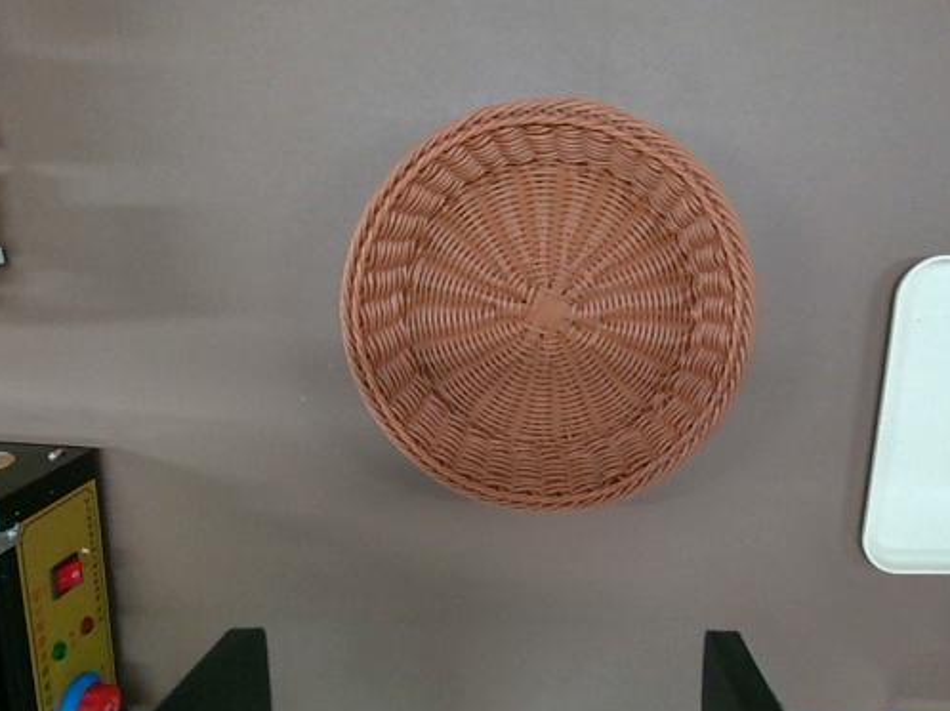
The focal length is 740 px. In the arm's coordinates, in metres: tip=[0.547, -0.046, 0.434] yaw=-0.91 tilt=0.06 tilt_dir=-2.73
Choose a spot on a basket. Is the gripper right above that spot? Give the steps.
Basket: pixel (548, 302)
Where the gripper would land: (536, 349)
Offset right in the picture ≈ 0.011 m
Offset up in the picture ≈ 0.037 m
Picture right, in the arm's axes = (cos(yaw), sin(yaw)) = (cos(-0.91), sin(-0.91)) = (0.614, -0.790)
Picture up, in the arm's axes = (-sin(yaw), cos(yaw)) = (0.790, 0.614)
Move = offset right · picture right + offset up · picture up = 0.011 · (0.614, -0.790) + 0.037 · (0.790, 0.614) = (0.036, 0.014) m
New position = tip + move = (0.547, -0.046) + (0.036, 0.014) = (0.583, -0.032) m
Length of the move = √(0.036² + 0.014²) = 0.039 m
Lined up (within 0.02 m)? 0.039 ≥ 0.02, so no
